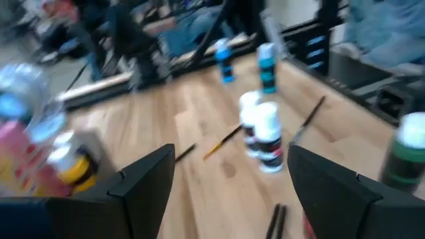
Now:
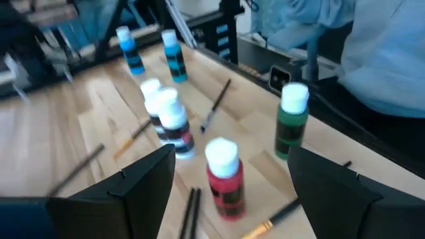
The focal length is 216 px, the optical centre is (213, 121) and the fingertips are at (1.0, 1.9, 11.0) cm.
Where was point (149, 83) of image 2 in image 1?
[248, 95]
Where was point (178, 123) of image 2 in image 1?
[273, 137]
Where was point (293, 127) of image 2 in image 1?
[410, 162]
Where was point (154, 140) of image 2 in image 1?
[240, 148]
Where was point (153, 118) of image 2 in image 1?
[245, 128]
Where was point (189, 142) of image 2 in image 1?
[279, 156]
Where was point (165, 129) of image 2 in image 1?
[256, 141]
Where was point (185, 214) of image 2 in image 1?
[269, 231]
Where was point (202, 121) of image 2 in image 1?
[291, 136]
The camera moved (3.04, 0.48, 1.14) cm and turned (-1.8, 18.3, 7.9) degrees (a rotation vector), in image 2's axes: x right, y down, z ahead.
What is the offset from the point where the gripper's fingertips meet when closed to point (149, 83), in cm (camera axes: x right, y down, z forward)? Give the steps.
In image 1: (248, 95)
Lens distortion: small
Without the rotation = (248, 95) rotated by (1.8, -18.3, -7.9) degrees = (174, 88)
Shift in x = 174 - 149 = 25 px
Pixels from centre = 174 - 213 = -39 px
Depth = (focal length · move right - pixels from centre · move ahead) / shift = (216 · 3.04 - (-39) · 1.14) / 25 = (656.64 - (-44.46)) / 25 = 701.1 / 25 = 28.0 cm
Right of the camera = (x - centre x) · depth / focal length = (149 - 213) · 28.0 / 216 = -8.3 cm
Down from the camera = (y - centre y) · depth / focal length = (83 - 121) · 28.0 / 216 = -4.9 cm
From the fingertips = (right, down, depth) - fingertips = (-8.3, -4.9, 28.0) - (1.0, 1.9, 11.0) = (-9.3, -6.8, 17.0) cm
Between the fingers? no
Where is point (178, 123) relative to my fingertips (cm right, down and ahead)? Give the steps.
In image 1: (273, 137)
Lens distortion: small
Without the rotation = (273, 137) rotated by (1.8, -18.3, -7.9) degrees = (204, 126)
Shift in x = 204 - 178 = 26 px
Pixels from centre = 204 - 213 = -9 px
Depth = (focal length · move right - pixels from centre · move ahead) / shift = (216 · 3.04 - (-9) · 1.14) / 26 = (656.64 - (-10.26)) / 26 = 666.9 / 26 = 25.6 cm
Right of the camera = (x - centre x) · depth / focal length = (178 - 213) · 25.6 / 216 = -4.1 cm
Down from the camera = (y - centre y) · depth / focal length = (123 - 121) · 25.6 / 216 = 0.2 cm
From the fingertips = (right, down, depth) - fingertips = (-4.1, 0.2, 25.6) - (1.0, 1.9, 11.0) = (-5.1, -1.7, 14.6) cm
Between the fingers? no
